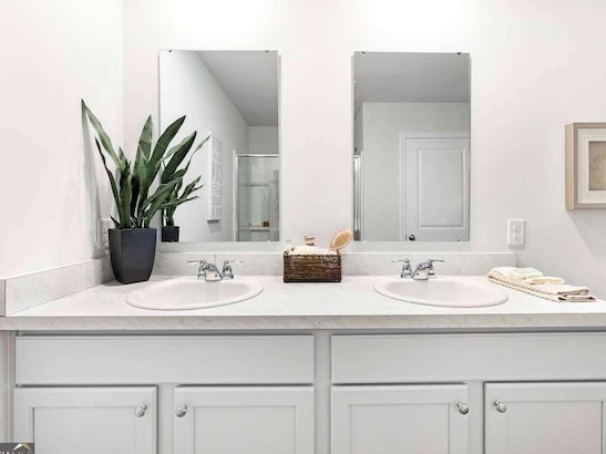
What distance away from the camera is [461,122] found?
1672 millimetres

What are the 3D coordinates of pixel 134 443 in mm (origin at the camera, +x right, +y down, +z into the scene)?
(-476, 614, 1067)

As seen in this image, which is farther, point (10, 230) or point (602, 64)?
point (602, 64)

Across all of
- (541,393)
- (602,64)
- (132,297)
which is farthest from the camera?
(602,64)

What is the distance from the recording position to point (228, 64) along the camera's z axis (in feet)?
5.64

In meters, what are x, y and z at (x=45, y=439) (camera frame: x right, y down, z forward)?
(-0.72, 0.60, 1.07)

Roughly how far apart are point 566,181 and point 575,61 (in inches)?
21.7

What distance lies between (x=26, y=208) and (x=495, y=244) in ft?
5.94

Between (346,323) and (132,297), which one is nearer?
(346,323)

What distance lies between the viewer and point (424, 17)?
1679 mm

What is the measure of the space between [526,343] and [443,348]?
0.25m

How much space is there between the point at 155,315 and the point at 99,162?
0.81m

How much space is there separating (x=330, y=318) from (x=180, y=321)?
16.7 inches

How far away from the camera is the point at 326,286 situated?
1464 millimetres

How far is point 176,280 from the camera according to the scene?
1.55m

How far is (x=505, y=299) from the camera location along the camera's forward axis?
3.83 ft

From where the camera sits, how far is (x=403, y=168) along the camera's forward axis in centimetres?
169

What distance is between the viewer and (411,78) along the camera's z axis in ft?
5.52

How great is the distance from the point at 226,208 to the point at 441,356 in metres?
1.11

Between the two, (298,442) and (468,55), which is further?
(468,55)

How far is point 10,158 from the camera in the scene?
3.60 ft

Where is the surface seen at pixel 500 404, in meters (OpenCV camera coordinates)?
(0.57, 0.52, 1.04)

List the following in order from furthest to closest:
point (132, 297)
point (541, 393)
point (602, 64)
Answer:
point (602, 64) → point (132, 297) → point (541, 393)
